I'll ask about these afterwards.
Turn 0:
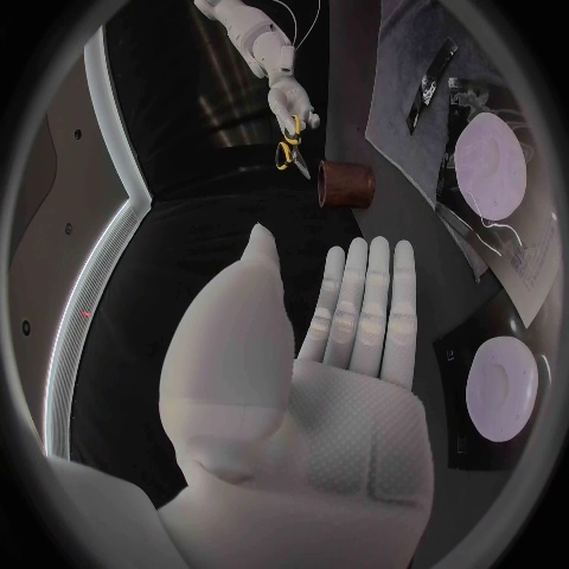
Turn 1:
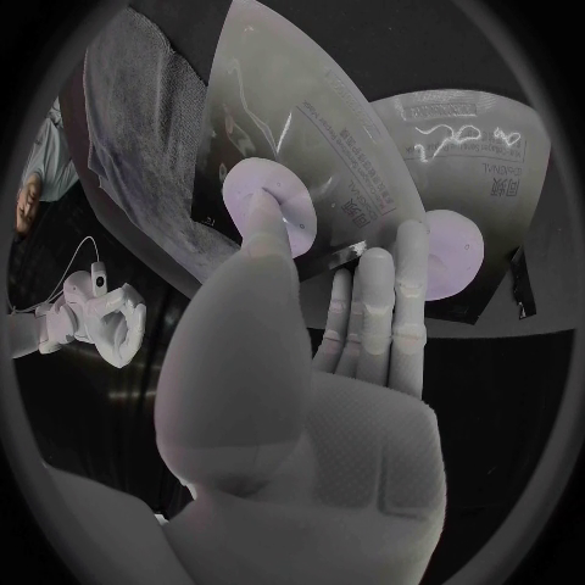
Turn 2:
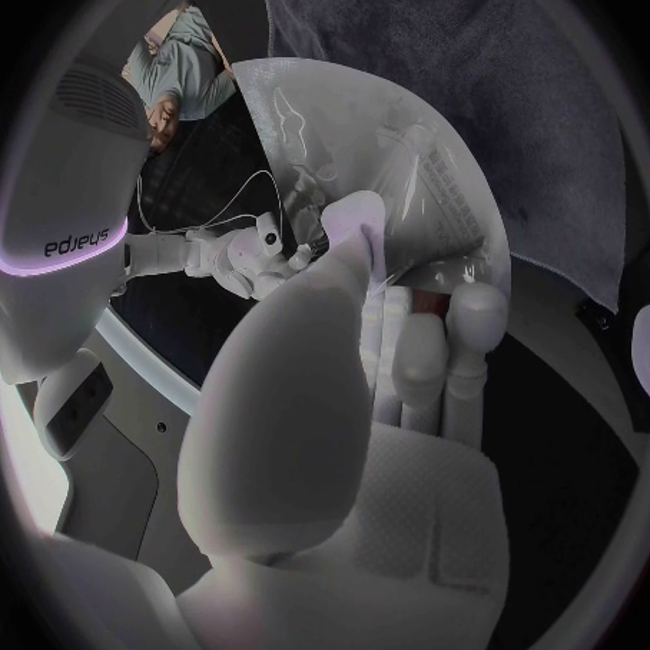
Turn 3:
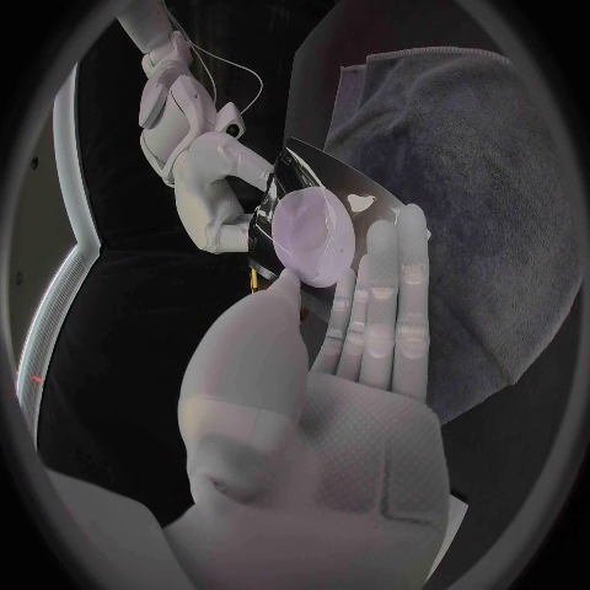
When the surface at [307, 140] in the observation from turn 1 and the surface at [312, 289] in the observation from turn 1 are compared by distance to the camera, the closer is the surface at [307, 140] in the observation from turn 1.
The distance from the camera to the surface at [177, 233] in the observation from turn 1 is 203 mm.
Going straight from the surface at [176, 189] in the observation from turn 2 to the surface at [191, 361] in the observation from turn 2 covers 1081 mm.
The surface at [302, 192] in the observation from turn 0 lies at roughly 1066 mm from the camera.
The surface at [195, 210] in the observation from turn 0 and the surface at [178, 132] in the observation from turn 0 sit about 596 mm from each other.
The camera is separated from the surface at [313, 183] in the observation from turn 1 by 93 mm.
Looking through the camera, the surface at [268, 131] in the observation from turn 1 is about 75 mm away.
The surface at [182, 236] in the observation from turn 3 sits 1155 mm from the camera.
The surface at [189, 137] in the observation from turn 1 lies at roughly 83 mm from the camera.
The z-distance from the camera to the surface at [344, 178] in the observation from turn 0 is 282 mm.
